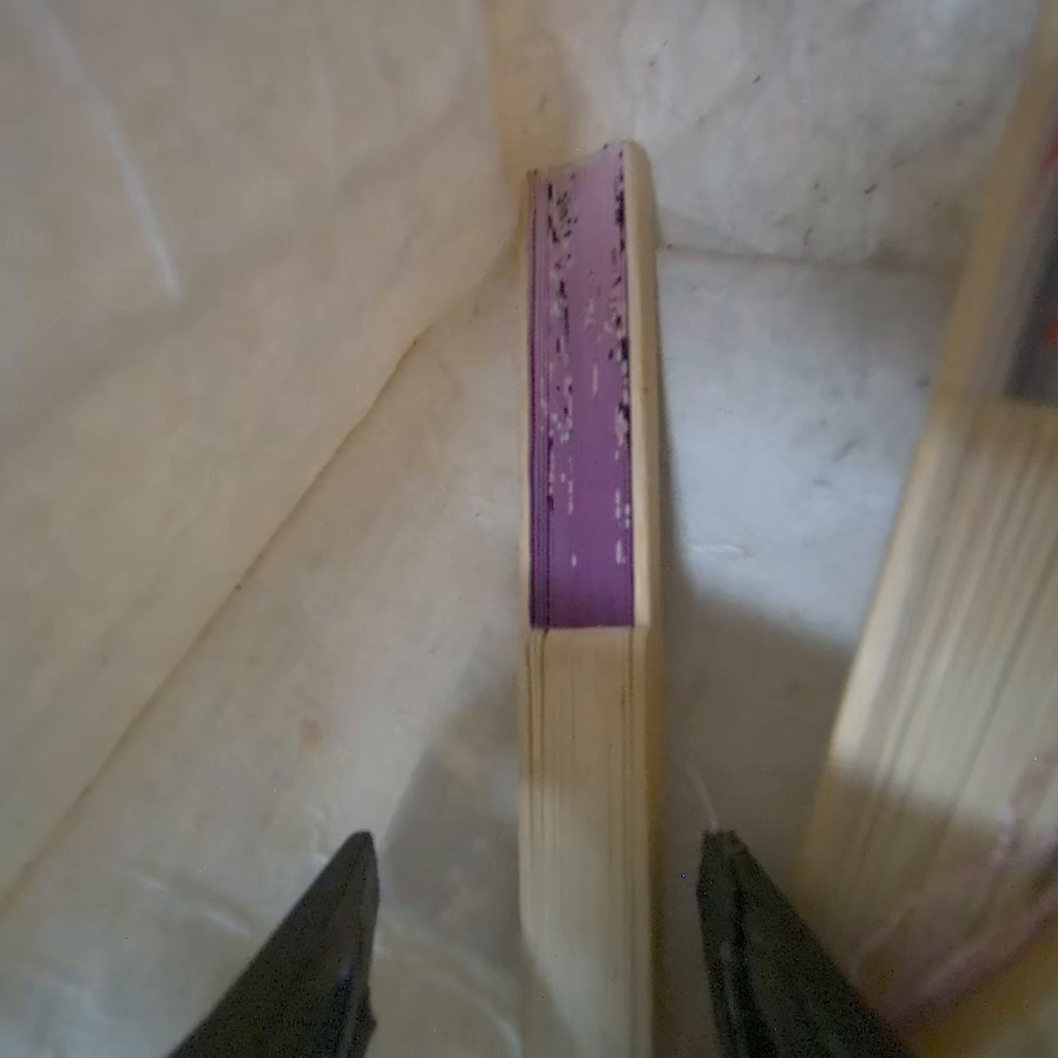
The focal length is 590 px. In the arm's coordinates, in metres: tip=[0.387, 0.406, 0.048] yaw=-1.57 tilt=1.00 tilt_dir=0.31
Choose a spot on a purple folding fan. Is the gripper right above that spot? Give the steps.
Purple folding fan: pixel (584, 413)
Where the gripper would land: (580, 866)
Offset right in the image: about 0.005 m
Offset up in the image: about 0.082 m
Image right, in the arm's axes = (cos(yaw), sin(yaw)) = (cos(-1.57), sin(-1.57)) = (0.001, -1.000)
Image up, in the arm's axes = (-sin(yaw), cos(yaw)) = (1.000, 0.001)
Move = offset right * image right + offset up * image up = 0.005 * (0.001, -1.000) + 0.082 * (1.000, 0.001) = (0.082, -0.005) m
Target = tip + move = (0.387, 0.406) + (0.082, -0.005) = (0.469, 0.401) m
Distance to move = sqrt(0.082^2 + (-0.005)^2) = 0.082 m
Lined up (within 0.02 m)? 0.082 >= 0.02, so no
